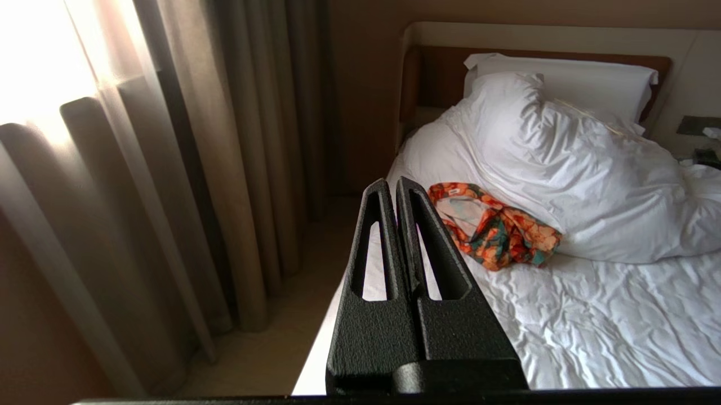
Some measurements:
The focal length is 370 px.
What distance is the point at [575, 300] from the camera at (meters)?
about 0.963m

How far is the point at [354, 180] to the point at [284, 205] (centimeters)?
about 85.8cm

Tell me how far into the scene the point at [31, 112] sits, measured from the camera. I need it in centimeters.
about 55.1cm

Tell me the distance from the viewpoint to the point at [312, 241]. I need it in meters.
about 2.069m

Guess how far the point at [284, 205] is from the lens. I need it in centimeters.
about 148.7cm

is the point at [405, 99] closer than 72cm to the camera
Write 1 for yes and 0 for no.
0

